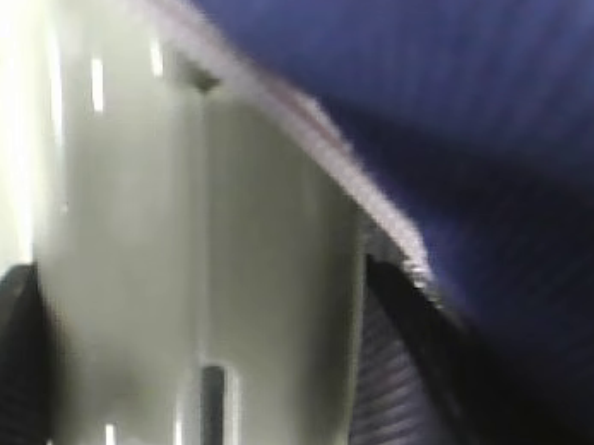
<question>Between pixel (45,406) and pixel (425,439), which is further from where the shot was taken?</question>
<answer>pixel (45,406)</answer>
<question>Pixel (510,411) is how far from the camera in inches? Digits only.</question>
<answer>3.3</answer>
<question>What is the distance between the camera and pixel (257,124) in inches? Digits only.</question>
<answer>3.5</answer>
<question>what depth is pixel (43,151) at
Answer in inches. Digits only.</question>
<answer>3.8</answer>
<question>What's the depth to pixel (264,81) in inches? Digits only.</question>
<answer>3.3</answer>
<question>What is the distance between the camera and pixel (197,192) in inches? Digits only.</question>
<answer>3.6</answer>
<question>What distance is there between pixel (43,151) and pixel (45,406) in inches? Digits only.</question>
<answer>1.5</answer>
